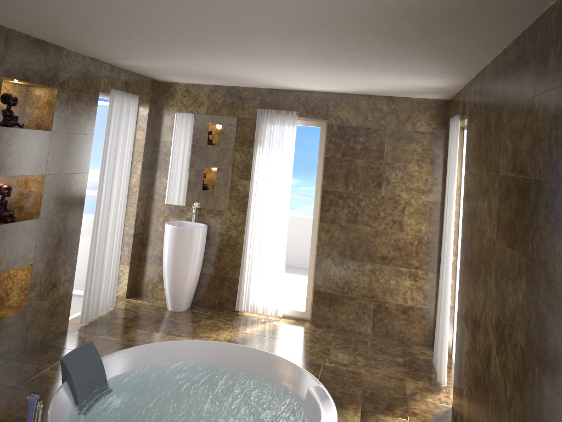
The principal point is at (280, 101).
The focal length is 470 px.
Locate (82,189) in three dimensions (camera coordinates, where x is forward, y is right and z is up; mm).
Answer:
(4409, -1844, -813)

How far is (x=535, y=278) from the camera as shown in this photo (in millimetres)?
1923

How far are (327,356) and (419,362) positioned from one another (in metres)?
0.85

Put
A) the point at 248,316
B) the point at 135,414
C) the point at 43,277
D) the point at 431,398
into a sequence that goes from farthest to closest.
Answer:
1. the point at 248,316
2. the point at 43,277
3. the point at 431,398
4. the point at 135,414

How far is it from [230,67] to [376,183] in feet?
6.73

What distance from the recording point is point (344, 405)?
3236mm

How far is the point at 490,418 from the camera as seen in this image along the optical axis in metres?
2.46

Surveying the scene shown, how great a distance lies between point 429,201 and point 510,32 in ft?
9.62

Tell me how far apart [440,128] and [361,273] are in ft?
5.68

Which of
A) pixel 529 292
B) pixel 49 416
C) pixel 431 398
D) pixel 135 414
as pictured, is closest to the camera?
pixel 529 292

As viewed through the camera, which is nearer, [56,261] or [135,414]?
[135,414]

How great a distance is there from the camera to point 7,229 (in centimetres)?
355

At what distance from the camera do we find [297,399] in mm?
3342

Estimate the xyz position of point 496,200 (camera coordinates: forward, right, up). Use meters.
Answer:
(2.65, 1.21, -0.55)

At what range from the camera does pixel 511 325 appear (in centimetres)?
221

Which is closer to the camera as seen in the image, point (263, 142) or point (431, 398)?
point (431, 398)

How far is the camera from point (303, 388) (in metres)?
3.40

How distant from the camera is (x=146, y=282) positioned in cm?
549

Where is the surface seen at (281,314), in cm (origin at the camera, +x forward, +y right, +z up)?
(512, 0, -229)

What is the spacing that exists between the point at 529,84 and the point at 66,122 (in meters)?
3.58

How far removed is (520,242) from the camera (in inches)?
85.3

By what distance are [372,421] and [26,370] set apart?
2.56 m

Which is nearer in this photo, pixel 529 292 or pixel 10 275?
pixel 529 292
